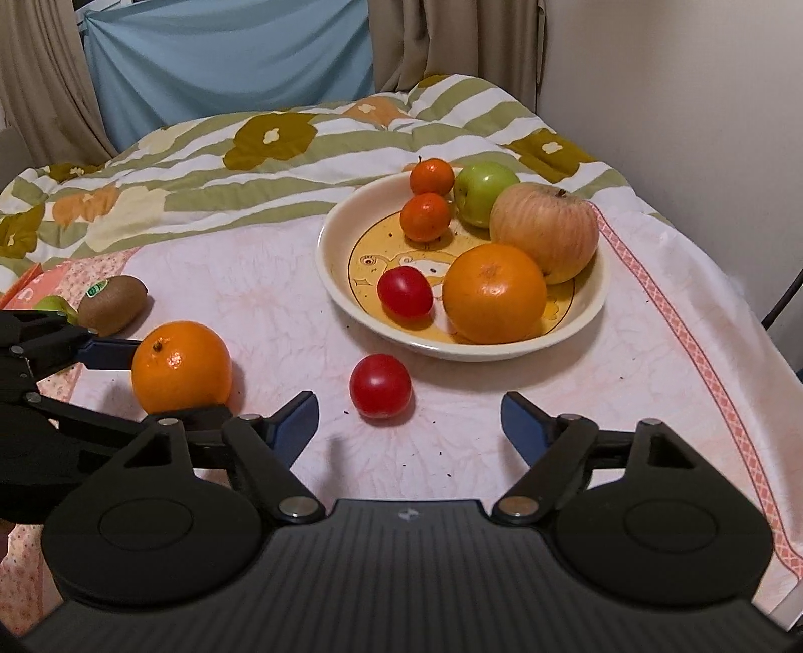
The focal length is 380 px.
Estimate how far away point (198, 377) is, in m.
0.162
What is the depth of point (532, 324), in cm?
19.1
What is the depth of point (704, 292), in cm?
22.6
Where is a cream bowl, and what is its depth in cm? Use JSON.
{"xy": [331, 282], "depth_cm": 20.9}
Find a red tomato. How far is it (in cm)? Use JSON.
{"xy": [380, 386], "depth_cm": 17.7}
